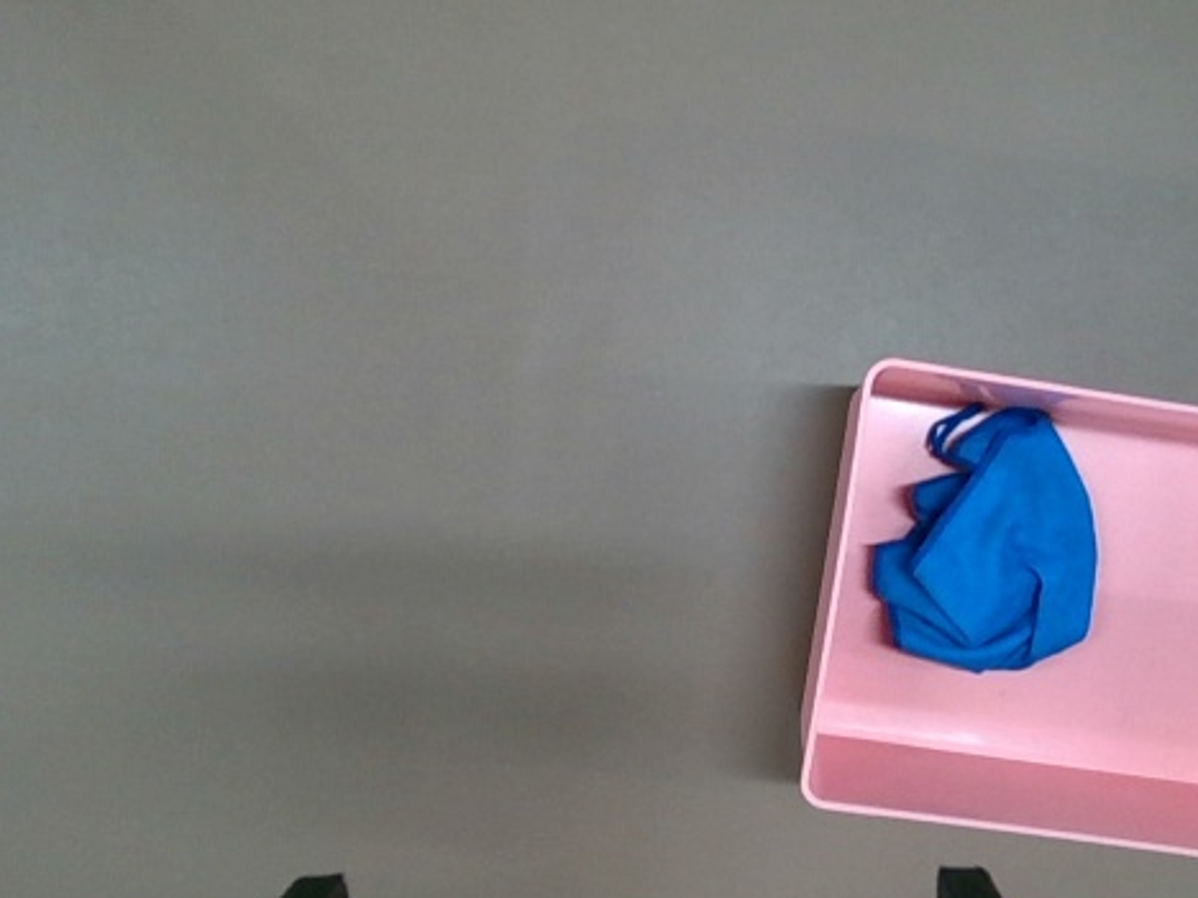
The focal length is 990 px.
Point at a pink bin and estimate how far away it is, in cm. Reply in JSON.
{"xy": [1114, 794], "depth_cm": 61.0}
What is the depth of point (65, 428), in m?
0.612
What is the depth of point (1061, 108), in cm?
59.4
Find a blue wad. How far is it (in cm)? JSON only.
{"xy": [991, 553], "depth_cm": 58.0}
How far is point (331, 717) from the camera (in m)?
0.633
